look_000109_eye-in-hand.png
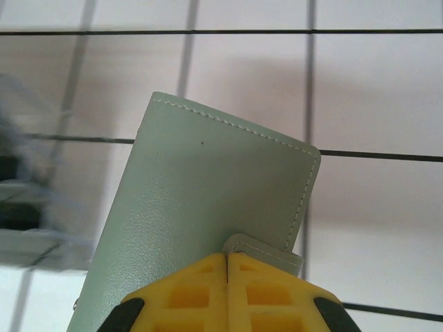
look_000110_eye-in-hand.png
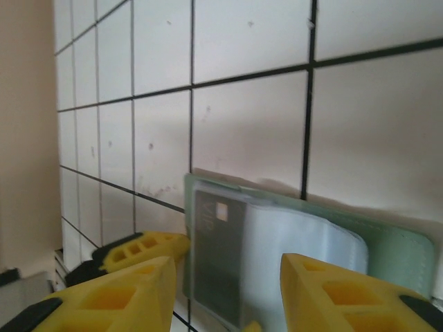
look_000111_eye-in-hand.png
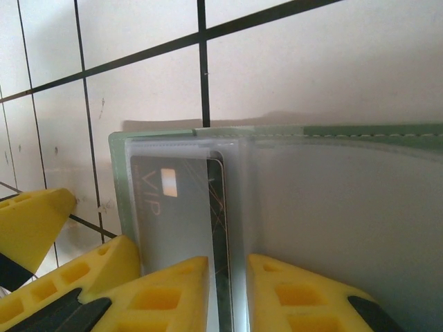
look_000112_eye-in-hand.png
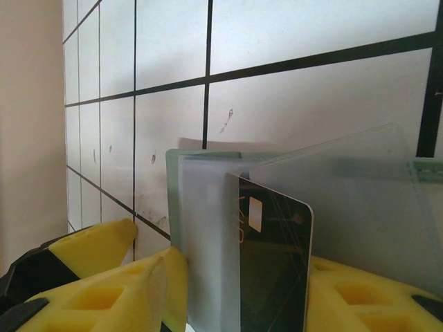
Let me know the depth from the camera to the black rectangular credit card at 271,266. 9.0 centimetres.
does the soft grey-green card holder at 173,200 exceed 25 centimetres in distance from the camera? No.
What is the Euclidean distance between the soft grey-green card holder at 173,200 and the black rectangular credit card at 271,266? 8.2 centimetres.
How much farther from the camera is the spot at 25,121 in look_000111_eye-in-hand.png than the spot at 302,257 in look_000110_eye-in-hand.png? 16.7 centimetres.
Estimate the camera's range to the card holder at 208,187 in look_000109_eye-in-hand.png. 10.1 centimetres.
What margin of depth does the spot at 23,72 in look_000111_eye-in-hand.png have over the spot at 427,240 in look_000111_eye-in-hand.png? 17.0 centimetres.
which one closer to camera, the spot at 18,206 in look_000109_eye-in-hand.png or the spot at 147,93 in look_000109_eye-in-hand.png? The spot at 18,206 in look_000109_eye-in-hand.png.
